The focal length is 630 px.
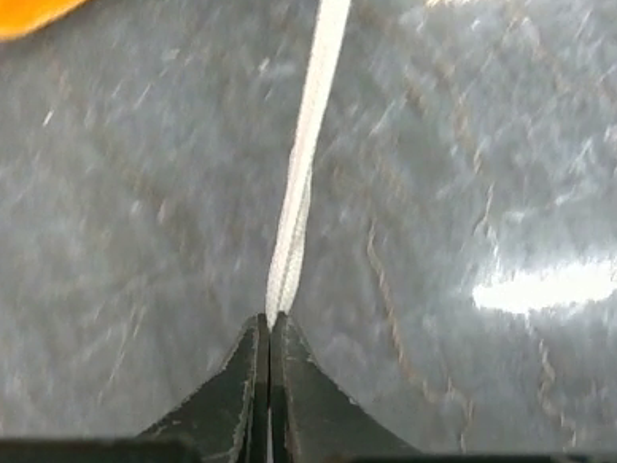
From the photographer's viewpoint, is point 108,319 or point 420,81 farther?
point 108,319

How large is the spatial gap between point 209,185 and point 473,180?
0.075 metres

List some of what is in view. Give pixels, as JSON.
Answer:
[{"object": "lace", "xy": [312, 107]}]

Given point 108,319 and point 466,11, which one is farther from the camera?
point 108,319

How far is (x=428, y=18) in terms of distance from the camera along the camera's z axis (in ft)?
0.555

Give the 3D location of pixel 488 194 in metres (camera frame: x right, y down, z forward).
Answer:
(0.048, -0.010, 0.171)

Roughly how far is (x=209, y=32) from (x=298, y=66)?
0.092 ft

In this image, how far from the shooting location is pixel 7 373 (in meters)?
0.203

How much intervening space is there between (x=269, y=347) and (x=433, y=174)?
0.076 meters

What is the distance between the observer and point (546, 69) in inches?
6.51

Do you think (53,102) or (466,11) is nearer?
(466,11)

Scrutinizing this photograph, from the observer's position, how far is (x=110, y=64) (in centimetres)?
18.6

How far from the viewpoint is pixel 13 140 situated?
7.63 inches

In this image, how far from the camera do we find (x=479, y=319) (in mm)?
174

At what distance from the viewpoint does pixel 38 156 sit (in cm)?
19.3

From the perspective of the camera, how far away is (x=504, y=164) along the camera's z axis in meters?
0.169

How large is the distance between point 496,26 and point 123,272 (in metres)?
0.128

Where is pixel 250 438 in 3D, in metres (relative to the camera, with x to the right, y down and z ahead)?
(-0.008, 0.027, 0.081)
